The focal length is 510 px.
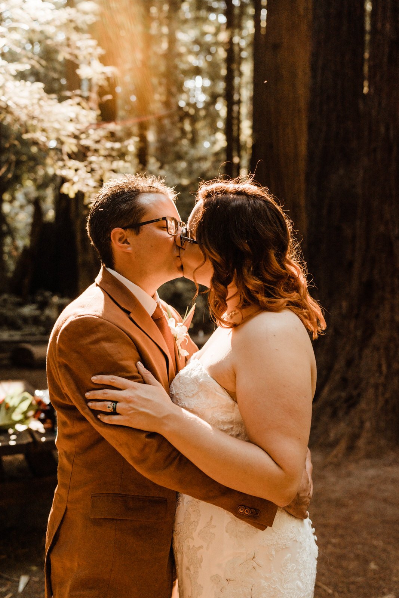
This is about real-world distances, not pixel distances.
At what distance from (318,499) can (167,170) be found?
12704 millimetres

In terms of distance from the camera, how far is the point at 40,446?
4.41 m

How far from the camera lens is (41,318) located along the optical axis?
16.1 meters

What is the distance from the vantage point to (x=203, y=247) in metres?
2.10

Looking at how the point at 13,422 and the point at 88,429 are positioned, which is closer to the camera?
the point at 88,429

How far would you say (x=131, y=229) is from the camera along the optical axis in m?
2.33

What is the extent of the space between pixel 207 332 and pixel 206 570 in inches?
522

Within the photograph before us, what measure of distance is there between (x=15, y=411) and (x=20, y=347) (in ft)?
23.8

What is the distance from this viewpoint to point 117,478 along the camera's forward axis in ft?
6.42

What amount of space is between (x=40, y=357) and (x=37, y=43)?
306 inches

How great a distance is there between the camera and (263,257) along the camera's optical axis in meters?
2.05

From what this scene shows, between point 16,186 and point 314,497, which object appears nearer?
point 314,497

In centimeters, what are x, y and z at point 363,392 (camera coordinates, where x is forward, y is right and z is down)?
(585, 187, 107)

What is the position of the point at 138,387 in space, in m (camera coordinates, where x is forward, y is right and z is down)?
(1.87, -0.22, 0.32)

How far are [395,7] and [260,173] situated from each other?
2433mm

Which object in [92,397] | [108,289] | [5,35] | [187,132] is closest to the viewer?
[92,397]

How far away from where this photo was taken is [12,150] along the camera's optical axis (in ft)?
46.5

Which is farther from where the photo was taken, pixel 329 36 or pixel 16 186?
pixel 16 186

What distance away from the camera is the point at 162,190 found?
248 centimetres

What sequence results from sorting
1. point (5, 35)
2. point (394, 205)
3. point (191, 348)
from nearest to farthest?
point (191, 348)
point (5, 35)
point (394, 205)

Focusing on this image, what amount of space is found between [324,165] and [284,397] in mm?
5068

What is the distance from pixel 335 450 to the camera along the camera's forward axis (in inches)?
224

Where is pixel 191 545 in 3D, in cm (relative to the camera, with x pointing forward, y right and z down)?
(205, -3, 98)
